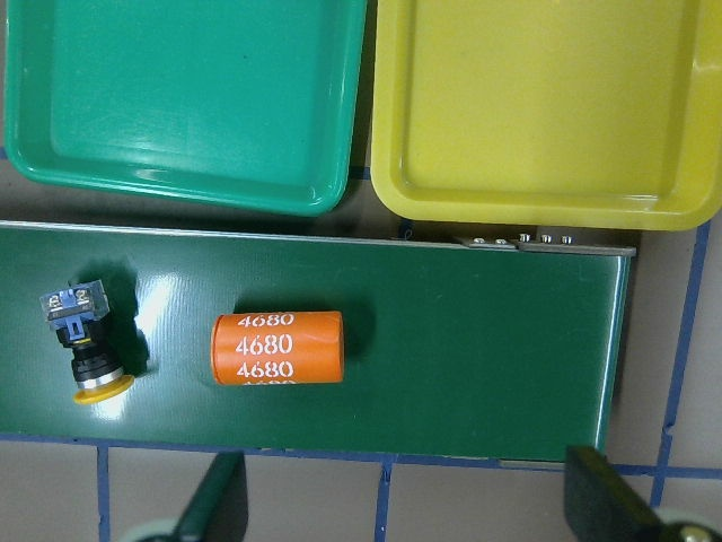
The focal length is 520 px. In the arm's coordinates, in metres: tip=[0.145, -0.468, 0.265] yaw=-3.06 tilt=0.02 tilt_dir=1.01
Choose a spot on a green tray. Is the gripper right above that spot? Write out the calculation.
Green tray: at (219, 101)
Going straight down, the gripper lands at: (385, 324)
Offset right in the image ~ -0.122 m
Offset up in the image ~ 0.163 m
Image right, in the arm's axes = (cos(yaw), sin(yaw)) = (cos(-3.06), sin(-3.06)) = (-0.997, -0.082)
Image up, in the arm's axes = (-sin(yaw), cos(yaw)) = (0.082, -0.997)
Move = offset right * image right + offset up * image up = -0.122 * (-0.997, -0.082) + 0.163 * (0.082, -0.997) = (0.135, -0.153) m
Target = tip + move = (0.145, -0.468) + (0.135, -0.153) = (0.280, -0.621) m
Distance to move = sqrt(0.135**2 + (-0.153)**2) = 0.204 m
Lined up (within 0.02 m)? 0.204 >= 0.02, so no
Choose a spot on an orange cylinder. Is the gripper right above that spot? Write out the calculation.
Orange cylinder: at (256, 347)
Going straight down, the gripper lands at: (385, 324)
Offset right in the image ~ -0.082 m
Offset up in the image ~ -0.006 m
Image right, in the arm's axes = (cos(yaw), sin(yaw)) = (cos(-3.06), sin(-3.06)) = (-0.997, -0.082)
Image up, in the arm's axes = (-sin(yaw), cos(yaw)) = (0.082, -0.997)
Move = offset right * image right + offset up * image up = -0.082 * (-0.997, -0.082) + (-0.006) * (0.082, -0.997) = (0.081, 0.013) m
Target = tip + move = (0.145, -0.468) + (0.081, 0.013) = (0.226, -0.455) m
Distance to move = sqrt(0.081**2 + 0.013**2) = 0.082 m
Lined up (within 0.02 m)? 0.082 >= 0.02, so no
